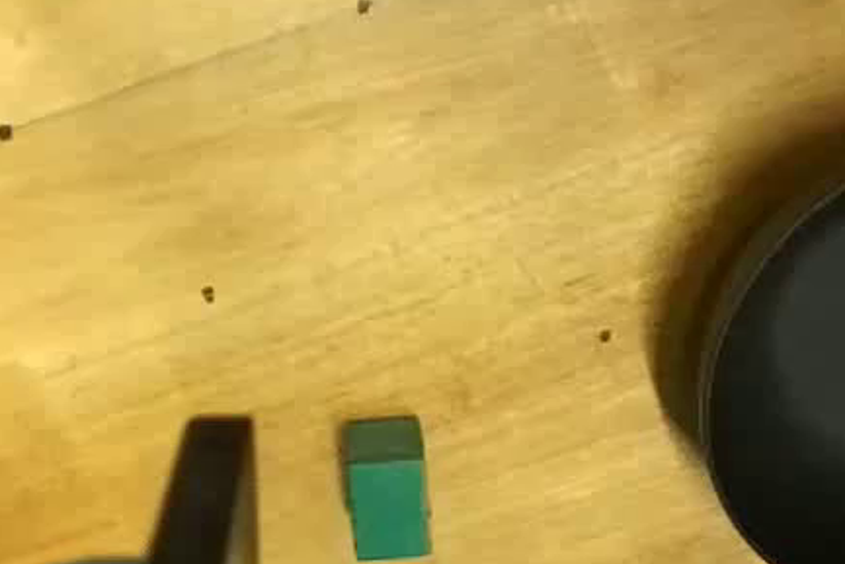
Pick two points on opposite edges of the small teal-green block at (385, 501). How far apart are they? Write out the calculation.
Real span ≈ 5.4 cm
Opposite edges: (378, 418), (391, 560)
Span in pixels = √((391 - 378)² + (560 - 418)²) = 143 px
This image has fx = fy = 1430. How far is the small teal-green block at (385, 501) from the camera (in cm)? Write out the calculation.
Distance from the camera = focal length · real span / span in pixels = 1430 · 5.4 / 143 = 54.0 cm
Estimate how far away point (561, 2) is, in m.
0.49
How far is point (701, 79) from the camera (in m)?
0.50
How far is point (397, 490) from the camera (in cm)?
52.8
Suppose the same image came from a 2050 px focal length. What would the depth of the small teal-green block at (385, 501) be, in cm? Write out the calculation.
Distance from the camera = focal length · real span / span in pixels = 2050 · 5.4 / 143 = 77.4 cm
